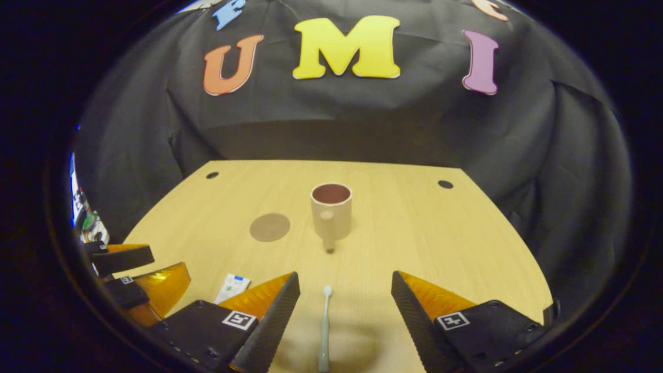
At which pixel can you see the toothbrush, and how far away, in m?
(324,329), 0.196 m

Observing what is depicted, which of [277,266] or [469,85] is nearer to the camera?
[277,266]

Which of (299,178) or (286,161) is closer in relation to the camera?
(299,178)

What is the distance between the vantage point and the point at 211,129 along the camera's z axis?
66.8 cm

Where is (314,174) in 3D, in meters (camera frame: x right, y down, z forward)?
(-0.056, -0.047, 0.623)

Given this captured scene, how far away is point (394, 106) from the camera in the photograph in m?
0.542

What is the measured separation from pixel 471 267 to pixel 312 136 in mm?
652

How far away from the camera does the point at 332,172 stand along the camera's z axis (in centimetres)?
63.1

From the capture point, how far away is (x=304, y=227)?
15.85 inches

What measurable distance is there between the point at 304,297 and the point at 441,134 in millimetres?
681

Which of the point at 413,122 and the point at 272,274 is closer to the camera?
the point at 272,274

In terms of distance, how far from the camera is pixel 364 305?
23.6cm

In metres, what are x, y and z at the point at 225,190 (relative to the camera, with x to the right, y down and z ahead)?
(-0.347, 0.010, 0.547)

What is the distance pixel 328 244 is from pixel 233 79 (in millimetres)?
748

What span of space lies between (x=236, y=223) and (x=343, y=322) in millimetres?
343

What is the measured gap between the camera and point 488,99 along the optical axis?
0.424 m

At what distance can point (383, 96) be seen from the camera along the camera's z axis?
1.739 ft

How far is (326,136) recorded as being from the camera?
0.650m
